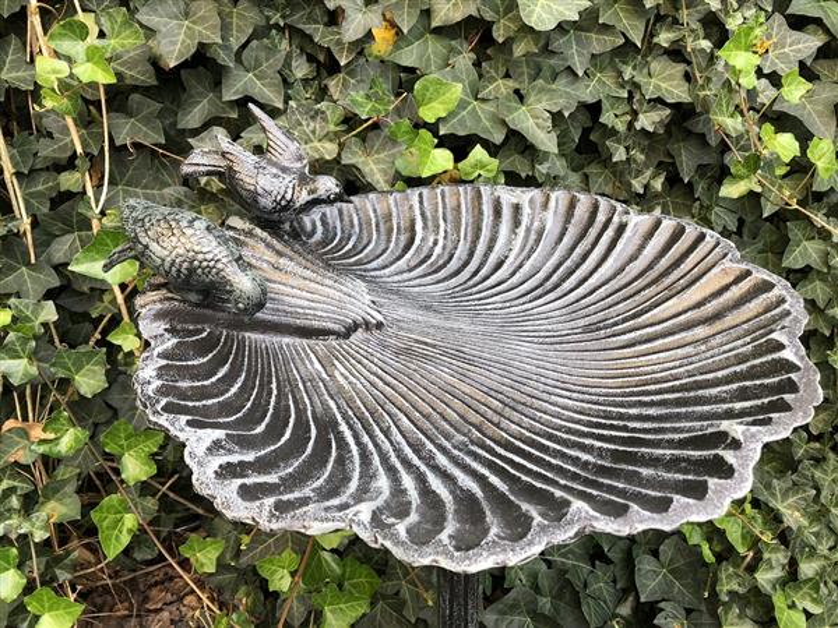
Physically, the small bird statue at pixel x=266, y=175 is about 4.5 inches in length.
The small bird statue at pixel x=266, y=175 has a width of 2.5 inches.
